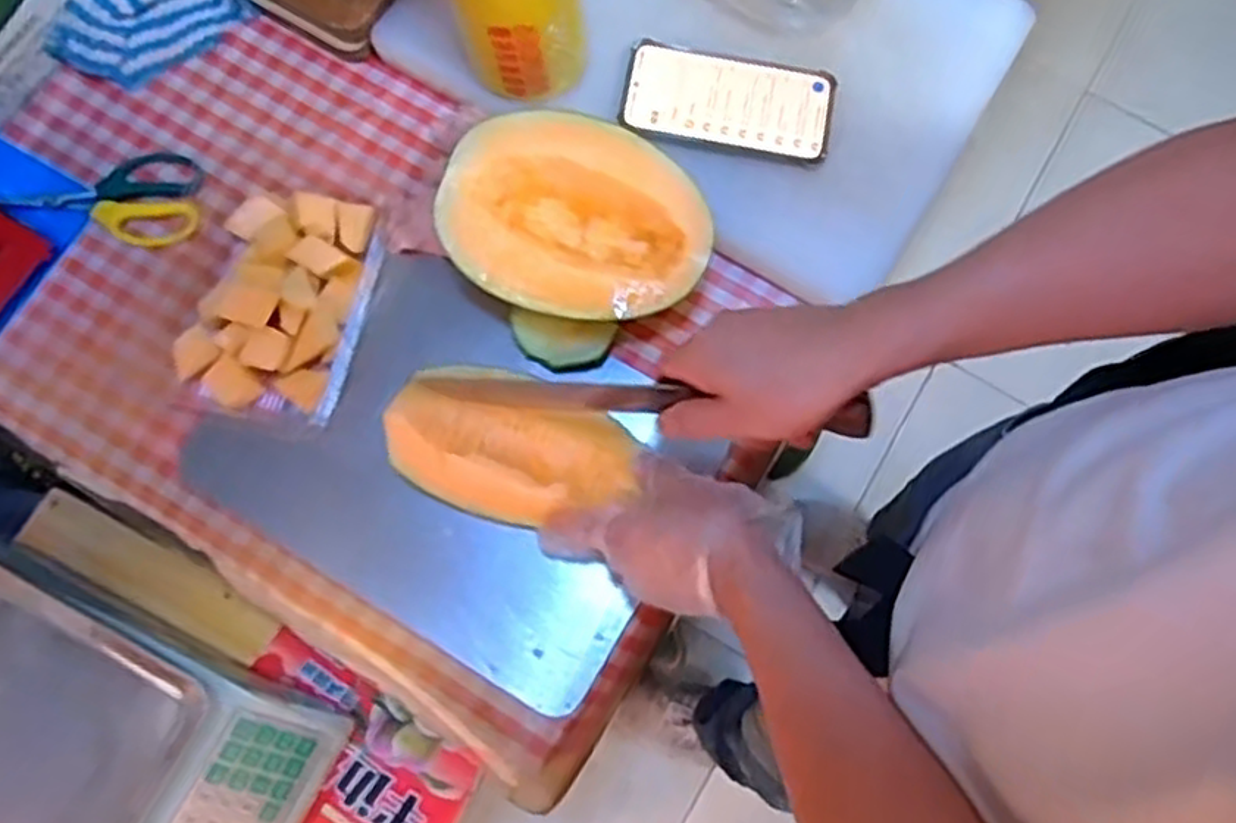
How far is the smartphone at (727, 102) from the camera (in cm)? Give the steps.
Edge pixels: (624, 85), (831, 122)
True size across the line of sight ≈ 16.0 cm
Apparent size = √((831 - 624)² + (122 - 85)²) = 210 px
Focal length ≈ 900 px
Distance = focal length · true size / apparent size = 900 · 16.0 / 210 = 68.6 cm
